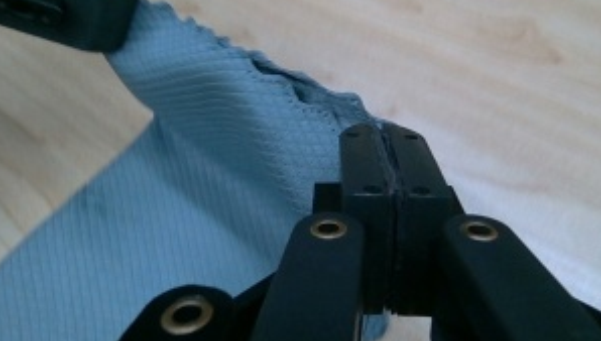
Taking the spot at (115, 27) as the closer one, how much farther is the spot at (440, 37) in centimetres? Roughly 6.1 cm
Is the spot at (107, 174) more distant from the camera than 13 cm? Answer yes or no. Yes
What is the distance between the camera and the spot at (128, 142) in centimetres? Roughly 19.4 cm
